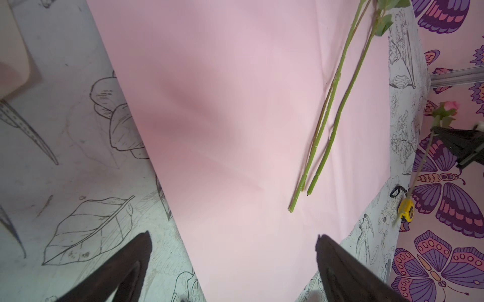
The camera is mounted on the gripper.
If the hand keeps moving straight where it points, how far until the fingertips are level with the pink paper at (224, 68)? around 4.6 in
With a tolerance of 2 in, is the gripper pointed at the pink paper? (yes/no) no
